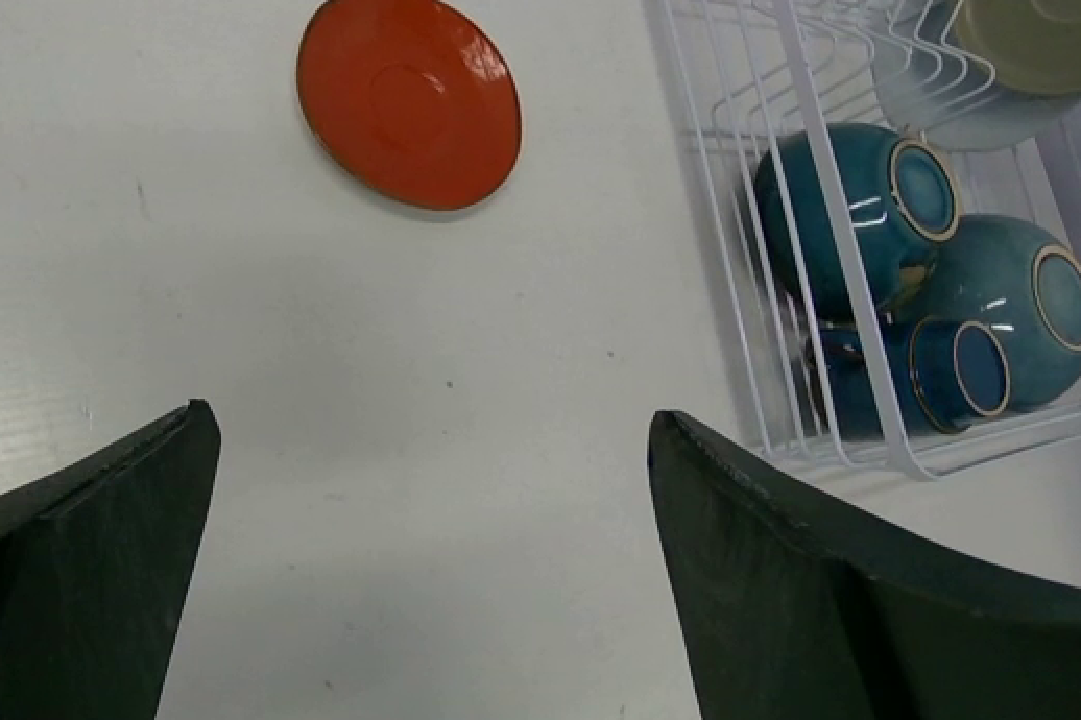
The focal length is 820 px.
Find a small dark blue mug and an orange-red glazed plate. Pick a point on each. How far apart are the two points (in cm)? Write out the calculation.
Small dark blue mug: at (950, 364), depth ≈ 40.5 cm
Orange-red glazed plate: at (407, 92), depth ≈ 41.3 cm
Difference in the image plane ≈ 30.4 cm
Depth difference = 41.3 - 40.5 = 0.8 cm
Total distance = √(difference in the image plane² + depth difference²) = √(30.4² + 0.8²) = 30.4 cm
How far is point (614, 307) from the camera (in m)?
0.450
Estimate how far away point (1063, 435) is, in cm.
61.2
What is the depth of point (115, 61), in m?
0.359
